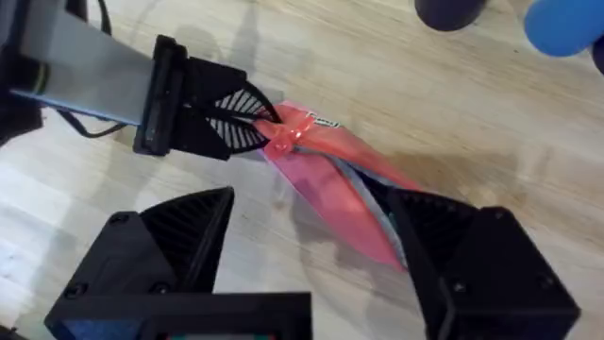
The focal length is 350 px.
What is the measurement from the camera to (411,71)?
40.0 centimetres

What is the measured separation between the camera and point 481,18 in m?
0.39

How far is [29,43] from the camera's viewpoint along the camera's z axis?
19.4 centimetres

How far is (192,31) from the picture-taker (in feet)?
1.45

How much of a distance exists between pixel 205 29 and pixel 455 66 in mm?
308

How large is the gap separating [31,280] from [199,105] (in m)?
0.37

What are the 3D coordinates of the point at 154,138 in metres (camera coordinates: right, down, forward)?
(-0.126, -0.022, 0.286)

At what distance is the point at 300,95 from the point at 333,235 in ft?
0.56

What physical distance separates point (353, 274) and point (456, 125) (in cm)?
20.6

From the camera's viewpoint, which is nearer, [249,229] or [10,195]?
[249,229]

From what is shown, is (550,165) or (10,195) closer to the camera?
(550,165)

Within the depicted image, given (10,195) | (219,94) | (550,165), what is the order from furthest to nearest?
(10,195) → (550,165) → (219,94)

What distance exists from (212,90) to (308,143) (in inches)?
3.86

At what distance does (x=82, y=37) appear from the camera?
0.22 metres

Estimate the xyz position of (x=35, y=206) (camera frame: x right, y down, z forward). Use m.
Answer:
(-0.363, 0.055, 0.462)

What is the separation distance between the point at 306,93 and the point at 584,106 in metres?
0.30

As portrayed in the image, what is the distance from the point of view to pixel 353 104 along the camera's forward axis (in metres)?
0.41

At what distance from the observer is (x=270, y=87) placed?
16.65 inches

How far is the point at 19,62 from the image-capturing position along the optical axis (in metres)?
0.19

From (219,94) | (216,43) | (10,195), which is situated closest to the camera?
(219,94)

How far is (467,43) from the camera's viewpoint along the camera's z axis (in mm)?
392

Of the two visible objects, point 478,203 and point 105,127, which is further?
point 105,127

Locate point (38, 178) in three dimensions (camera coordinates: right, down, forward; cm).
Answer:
(-36.0, 1.8, 46.3)
